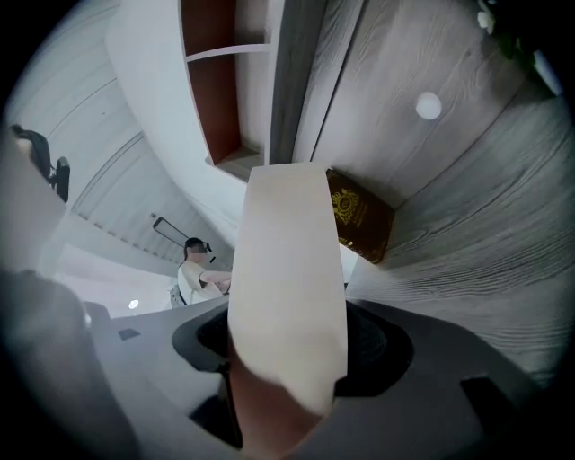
Q1. Is it more than 62 centimetres from the camera to the dark book at (359, 216)? Yes or no?
A1. No

Q2. Farther one, pixel (296, 117) or pixel (192, 262)?
A2. Pixel (192, 262)

Q3. Estimate the distance that separates pixel (296, 117) and the dark book at (359, 216). (in cm) Roughly is fine. Say it as you would aloud.
A3. Twenty-six centimetres

Q4. Is pixel (340, 155) located more distant from the camera compared to pixel (210, 264)? Yes or no?
A4. No

Q5. Depth comparison between pixel (216, 216) and pixel (207, 179): which is farther?
A5. Pixel (216, 216)

